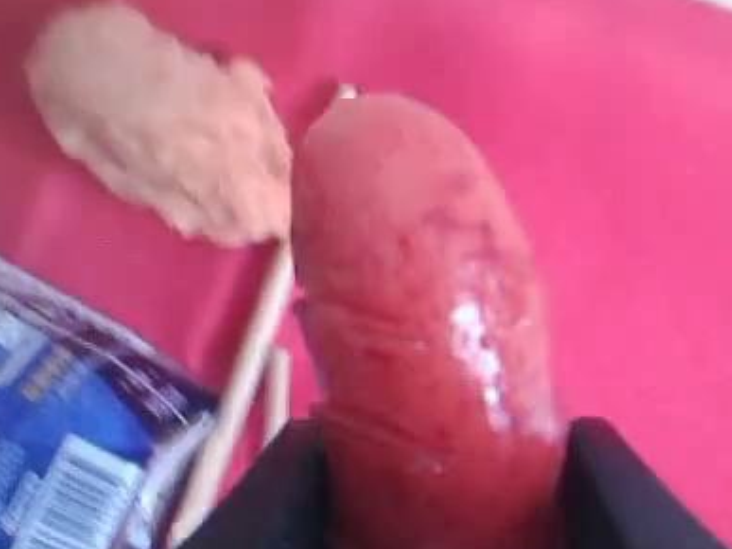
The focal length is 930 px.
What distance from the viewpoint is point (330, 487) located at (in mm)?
100

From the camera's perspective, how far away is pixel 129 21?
21.3 cm

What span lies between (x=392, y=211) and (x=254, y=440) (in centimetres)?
15.1

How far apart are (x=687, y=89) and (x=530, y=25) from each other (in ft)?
0.132

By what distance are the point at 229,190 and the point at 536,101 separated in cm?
7.5

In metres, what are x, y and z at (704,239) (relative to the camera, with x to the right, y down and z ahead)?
(0.081, -0.008, 0.217)

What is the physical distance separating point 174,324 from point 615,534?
16.7cm

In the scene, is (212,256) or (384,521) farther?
(212,256)

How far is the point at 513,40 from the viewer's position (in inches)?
8.57

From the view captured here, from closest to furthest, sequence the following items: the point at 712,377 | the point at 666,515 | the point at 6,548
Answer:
the point at 666,515 < the point at 6,548 < the point at 712,377

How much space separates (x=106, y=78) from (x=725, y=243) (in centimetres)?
14.7

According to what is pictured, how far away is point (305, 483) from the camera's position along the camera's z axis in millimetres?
95

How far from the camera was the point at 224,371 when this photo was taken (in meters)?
0.232

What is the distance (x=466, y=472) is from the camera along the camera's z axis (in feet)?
0.294

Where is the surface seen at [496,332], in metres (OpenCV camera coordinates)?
(0.013, 0.006, 0.090)

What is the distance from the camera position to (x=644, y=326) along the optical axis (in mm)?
220

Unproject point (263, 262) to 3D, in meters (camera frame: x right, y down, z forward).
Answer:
(-0.025, -0.003, 0.229)

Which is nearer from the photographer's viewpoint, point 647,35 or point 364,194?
point 364,194

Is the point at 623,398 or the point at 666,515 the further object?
the point at 623,398

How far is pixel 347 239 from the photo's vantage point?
0.302ft

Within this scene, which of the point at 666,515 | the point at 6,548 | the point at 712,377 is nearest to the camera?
the point at 666,515

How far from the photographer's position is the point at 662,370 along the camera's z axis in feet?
0.723

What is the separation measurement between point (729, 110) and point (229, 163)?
0.382 feet
